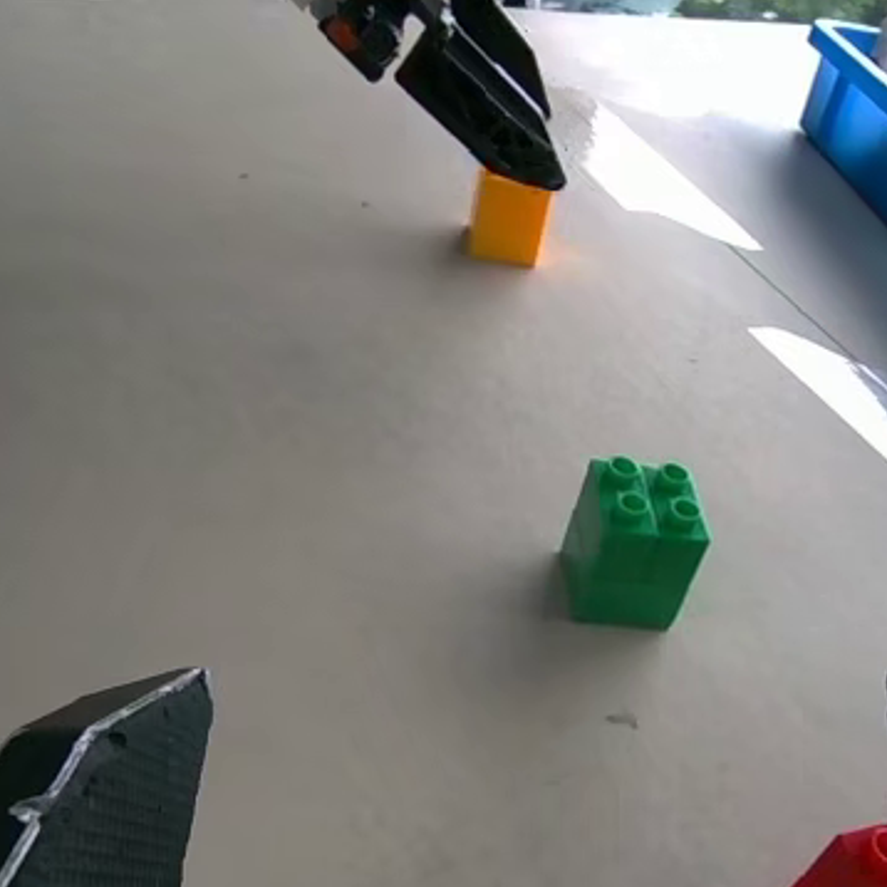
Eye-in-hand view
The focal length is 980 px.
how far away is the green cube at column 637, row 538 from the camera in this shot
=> 26.6 cm.
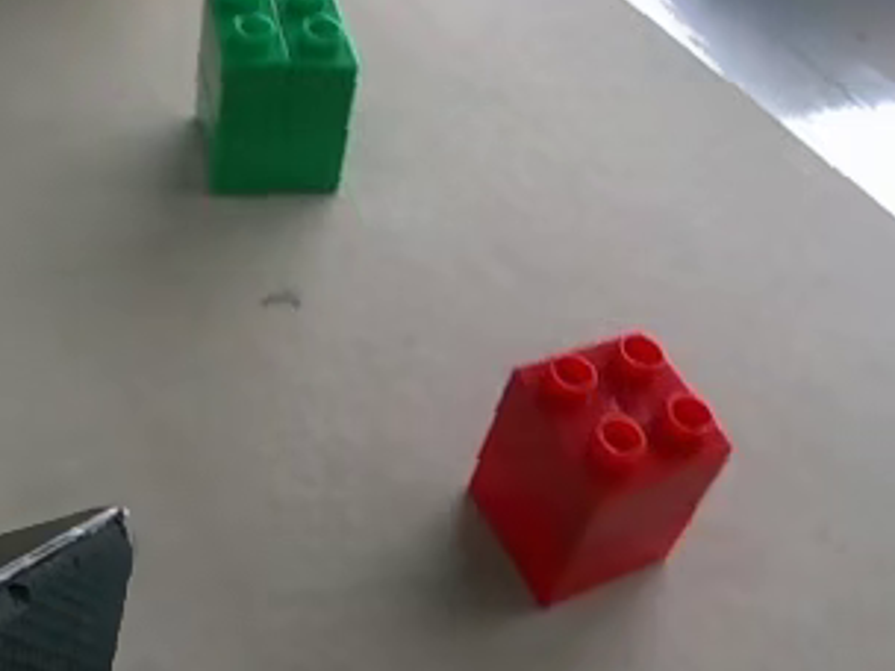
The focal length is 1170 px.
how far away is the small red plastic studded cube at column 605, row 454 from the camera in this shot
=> 19.5 cm.
